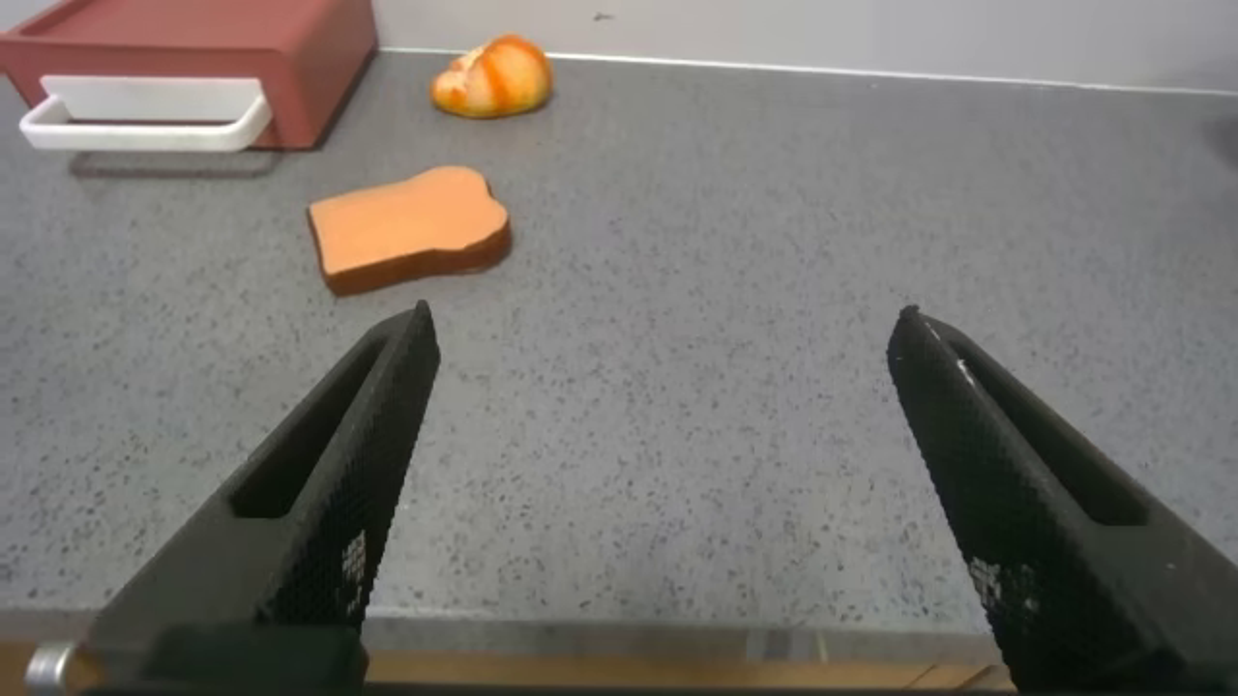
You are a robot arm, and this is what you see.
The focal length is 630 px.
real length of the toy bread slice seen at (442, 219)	11.5 centimeters
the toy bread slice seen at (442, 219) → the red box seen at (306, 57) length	19.2 centimeters
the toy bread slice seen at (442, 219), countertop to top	2.4 centimeters
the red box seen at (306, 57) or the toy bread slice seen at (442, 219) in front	the toy bread slice
